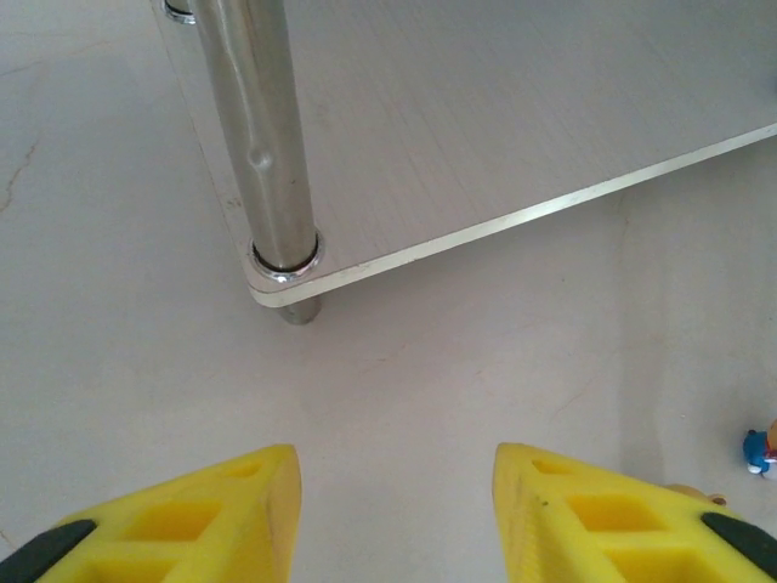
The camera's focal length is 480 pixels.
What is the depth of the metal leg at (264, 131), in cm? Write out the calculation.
Physical size ≈ 2.2 cm
Edges: (225, 141), (300, 123)
Size in the image = sqrt((300 - 225)^2 + (141 - 123)^2) = 77 px
Depth = focal length * physical size / size in the image = 480 * 2.2 / 77 = 13.7 cm
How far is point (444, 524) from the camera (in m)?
0.22
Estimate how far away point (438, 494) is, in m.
0.23
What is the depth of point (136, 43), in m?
0.33
